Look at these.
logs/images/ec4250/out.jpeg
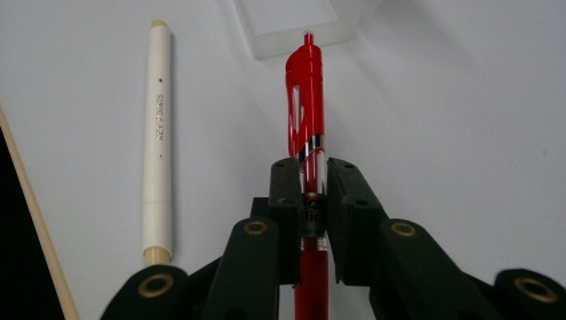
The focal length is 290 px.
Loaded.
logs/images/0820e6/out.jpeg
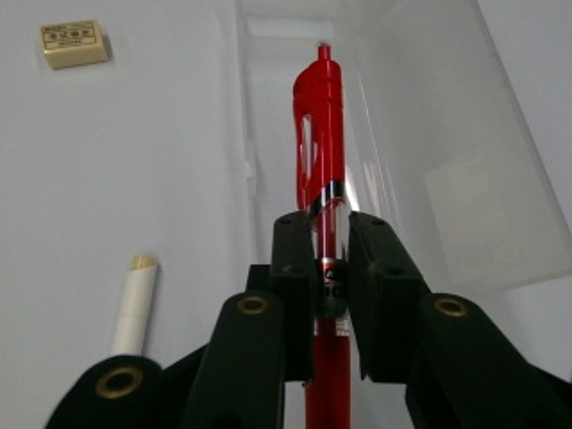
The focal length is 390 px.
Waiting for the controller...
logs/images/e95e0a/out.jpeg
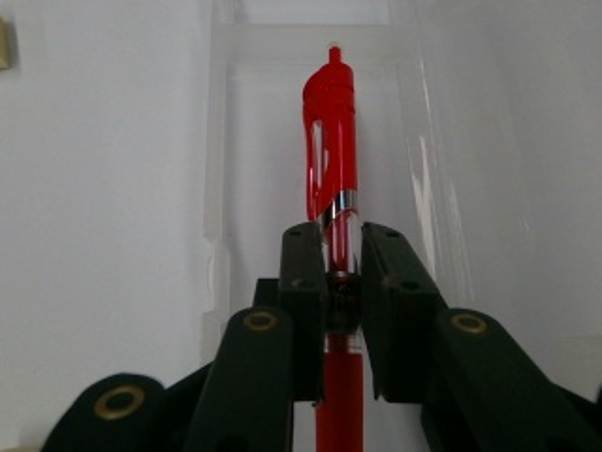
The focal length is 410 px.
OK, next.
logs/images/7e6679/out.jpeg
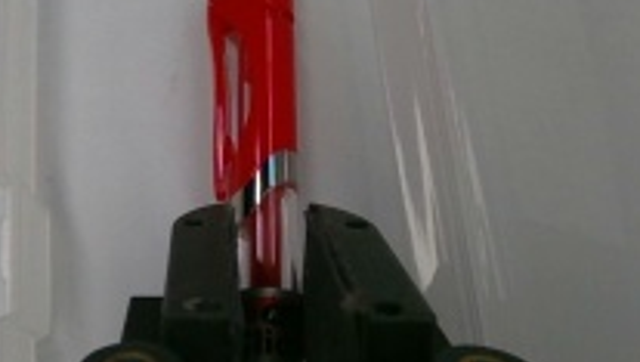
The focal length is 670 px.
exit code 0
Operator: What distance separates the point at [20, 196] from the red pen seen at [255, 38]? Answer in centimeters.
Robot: 5.3
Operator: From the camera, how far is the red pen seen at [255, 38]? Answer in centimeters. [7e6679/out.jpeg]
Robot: 10.0
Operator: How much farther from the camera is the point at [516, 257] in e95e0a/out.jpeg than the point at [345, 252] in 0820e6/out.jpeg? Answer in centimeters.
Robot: 4.5
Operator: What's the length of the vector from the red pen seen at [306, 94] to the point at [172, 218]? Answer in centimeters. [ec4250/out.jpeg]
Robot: 9.4
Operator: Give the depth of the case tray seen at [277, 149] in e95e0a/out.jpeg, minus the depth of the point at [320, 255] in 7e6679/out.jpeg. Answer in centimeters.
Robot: 6.1
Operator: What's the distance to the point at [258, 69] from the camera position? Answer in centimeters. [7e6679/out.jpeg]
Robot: 9.8
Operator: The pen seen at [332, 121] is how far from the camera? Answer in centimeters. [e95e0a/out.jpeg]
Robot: 9.9
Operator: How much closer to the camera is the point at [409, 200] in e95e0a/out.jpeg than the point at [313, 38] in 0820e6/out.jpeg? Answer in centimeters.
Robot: 12.1
